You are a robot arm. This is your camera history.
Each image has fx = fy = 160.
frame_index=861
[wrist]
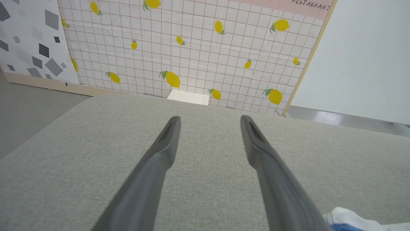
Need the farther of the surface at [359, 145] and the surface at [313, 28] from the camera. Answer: surface at [313, 28]
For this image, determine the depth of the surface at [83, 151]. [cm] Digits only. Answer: 22.7
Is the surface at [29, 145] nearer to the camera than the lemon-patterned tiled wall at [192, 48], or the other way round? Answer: surface at [29, 145]
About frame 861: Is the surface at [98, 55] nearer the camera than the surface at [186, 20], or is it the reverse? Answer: surface at [186, 20]
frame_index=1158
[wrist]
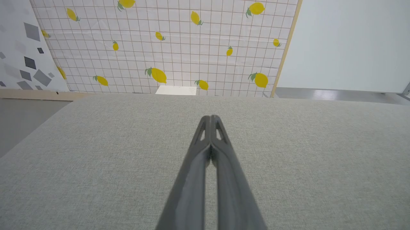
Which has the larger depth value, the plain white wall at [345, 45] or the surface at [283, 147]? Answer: plain white wall at [345, 45]
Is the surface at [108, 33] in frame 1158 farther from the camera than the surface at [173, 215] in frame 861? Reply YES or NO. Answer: YES
